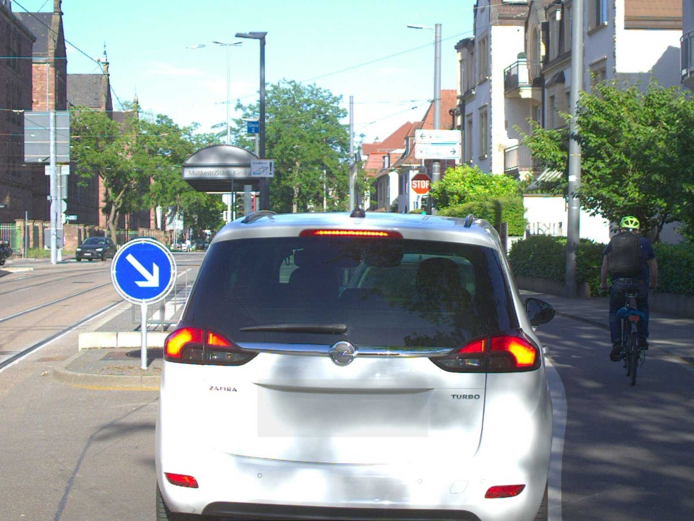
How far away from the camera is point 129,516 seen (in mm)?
8098

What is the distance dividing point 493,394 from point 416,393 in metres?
0.32

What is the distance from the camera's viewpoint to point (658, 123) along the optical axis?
33.2 metres

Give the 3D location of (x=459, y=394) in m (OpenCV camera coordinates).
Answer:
(0.47, 0.55, 6.21)

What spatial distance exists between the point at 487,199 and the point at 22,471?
4837 centimetres

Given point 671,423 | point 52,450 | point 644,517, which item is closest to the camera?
point 644,517

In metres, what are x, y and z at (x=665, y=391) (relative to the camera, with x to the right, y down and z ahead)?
(3.25, 1.33, 15.23)

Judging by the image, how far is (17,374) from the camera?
52.5 feet

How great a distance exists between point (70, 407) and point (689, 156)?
1951 centimetres

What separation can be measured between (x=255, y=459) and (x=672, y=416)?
7.65 metres

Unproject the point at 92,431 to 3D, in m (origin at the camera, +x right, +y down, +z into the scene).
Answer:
(-1.99, 1.33, 11.59)

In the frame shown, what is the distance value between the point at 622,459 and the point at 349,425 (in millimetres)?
4913

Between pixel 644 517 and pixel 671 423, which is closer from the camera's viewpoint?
pixel 644 517

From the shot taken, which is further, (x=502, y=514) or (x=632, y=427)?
(x=632, y=427)

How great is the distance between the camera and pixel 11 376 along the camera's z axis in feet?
51.7

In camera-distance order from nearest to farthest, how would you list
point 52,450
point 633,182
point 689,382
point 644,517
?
point 644,517 < point 52,450 < point 689,382 < point 633,182

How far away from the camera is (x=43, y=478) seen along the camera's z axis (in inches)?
363

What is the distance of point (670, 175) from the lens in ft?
97.5

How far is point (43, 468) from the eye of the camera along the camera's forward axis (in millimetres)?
9633

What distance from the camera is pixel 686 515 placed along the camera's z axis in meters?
8.51

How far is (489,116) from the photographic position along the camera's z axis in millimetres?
71476

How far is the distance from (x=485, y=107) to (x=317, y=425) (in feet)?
221

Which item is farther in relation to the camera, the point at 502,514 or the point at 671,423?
the point at 671,423
